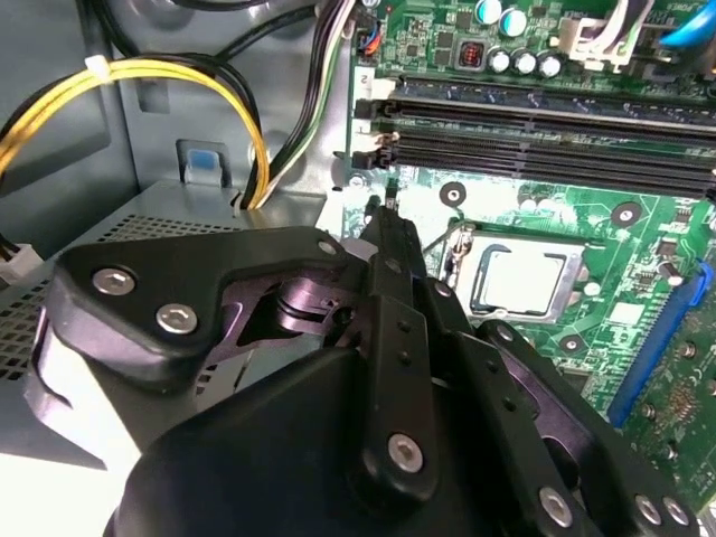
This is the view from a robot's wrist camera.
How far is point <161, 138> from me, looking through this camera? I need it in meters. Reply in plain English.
Along the camera's viewing axis, point <161, 138> is 0.213 m out.
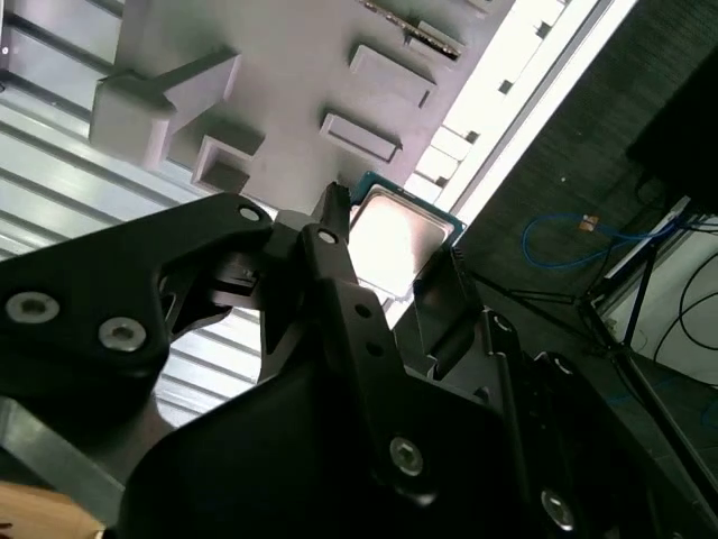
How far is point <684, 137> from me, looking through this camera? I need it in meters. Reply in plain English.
Along the camera's viewing axis, point <684, 137> is 1.064 m out.
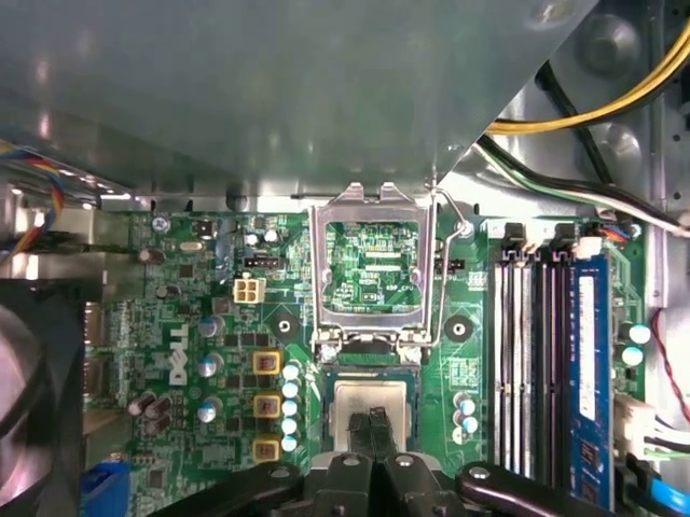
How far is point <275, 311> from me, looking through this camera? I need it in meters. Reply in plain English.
Along the camera's viewing axis, point <275, 311> is 0.186 m out.
